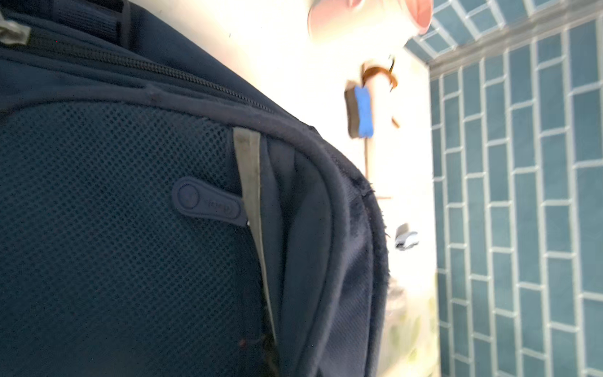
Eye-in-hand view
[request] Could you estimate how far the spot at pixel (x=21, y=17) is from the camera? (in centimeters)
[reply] 12.3 cm
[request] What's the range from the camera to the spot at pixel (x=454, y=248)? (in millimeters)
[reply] 631 mm
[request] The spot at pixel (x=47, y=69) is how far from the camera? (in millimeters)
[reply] 109 mm
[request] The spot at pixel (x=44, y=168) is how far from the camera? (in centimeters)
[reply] 9.1 cm
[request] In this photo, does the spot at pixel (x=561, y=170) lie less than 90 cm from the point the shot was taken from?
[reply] yes
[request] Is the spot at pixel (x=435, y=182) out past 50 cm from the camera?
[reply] yes
